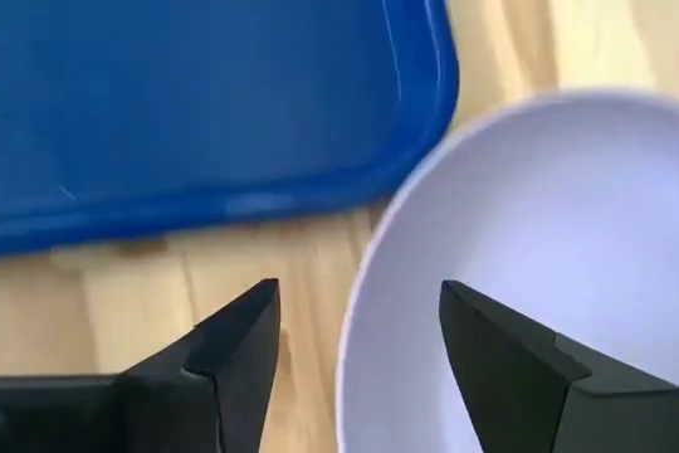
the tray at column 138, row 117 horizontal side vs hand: Left.
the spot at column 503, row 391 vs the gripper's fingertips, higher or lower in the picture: Lower.
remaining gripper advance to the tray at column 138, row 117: 3.2 inches.
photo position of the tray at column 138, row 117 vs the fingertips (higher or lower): Higher.
